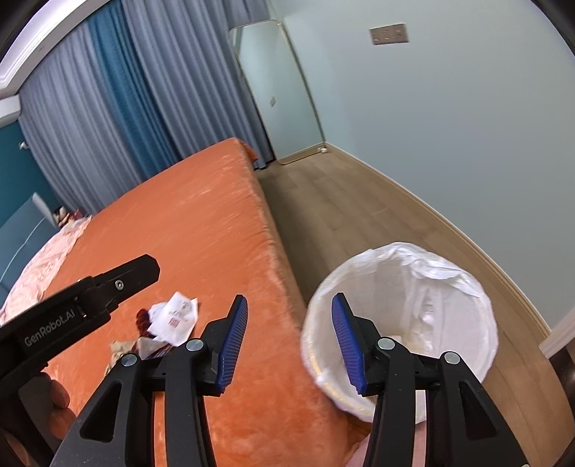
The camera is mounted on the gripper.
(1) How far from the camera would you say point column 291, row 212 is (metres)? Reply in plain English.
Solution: The estimated depth of point column 291, row 212 from the camera is 1.430 metres.
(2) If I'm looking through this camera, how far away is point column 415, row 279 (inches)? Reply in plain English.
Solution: Seen from the camera, point column 415, row 279 lies at a depth of 12.5 inches.
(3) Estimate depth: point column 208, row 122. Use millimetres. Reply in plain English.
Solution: Point column 208, row 122 sits 1767 millimetres from the camera.
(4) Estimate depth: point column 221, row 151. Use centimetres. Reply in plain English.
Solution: The estimated depth of point column 221, row 151 from the camera is 124.2 centimetres.
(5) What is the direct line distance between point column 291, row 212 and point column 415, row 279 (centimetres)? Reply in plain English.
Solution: The straight-line distance between point column 291, row 212 and point column 415, row 279 is 114.4 centimetres.
